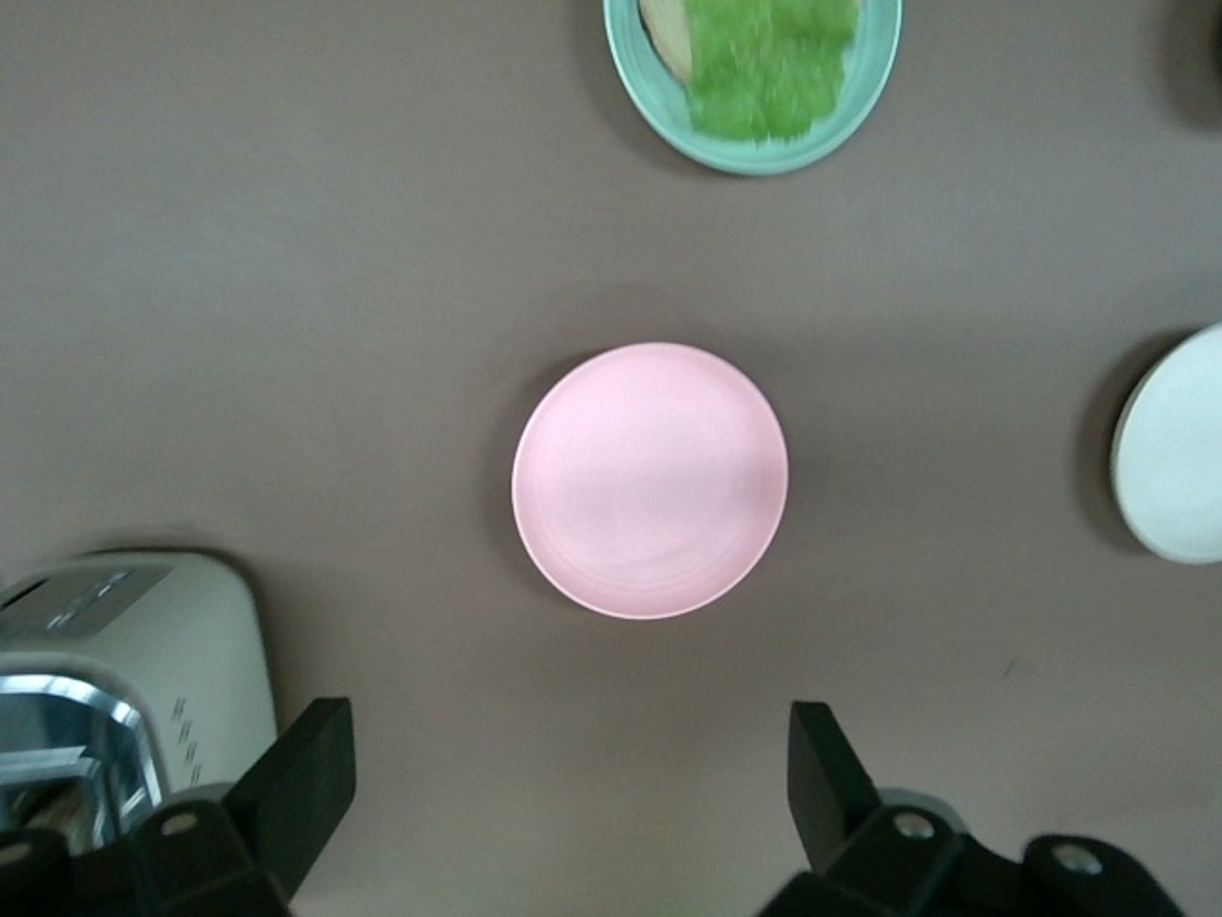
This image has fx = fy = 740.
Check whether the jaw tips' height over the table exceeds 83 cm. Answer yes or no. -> No.
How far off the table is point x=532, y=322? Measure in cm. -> 0.0
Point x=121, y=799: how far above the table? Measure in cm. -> 18.2
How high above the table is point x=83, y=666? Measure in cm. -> 15.7
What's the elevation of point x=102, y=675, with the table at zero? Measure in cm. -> 16.1
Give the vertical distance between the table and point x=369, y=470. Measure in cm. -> 0.0
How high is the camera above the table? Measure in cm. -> 51.7
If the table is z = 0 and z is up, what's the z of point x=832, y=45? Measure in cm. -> 2.7
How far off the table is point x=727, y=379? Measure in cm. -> 2.0
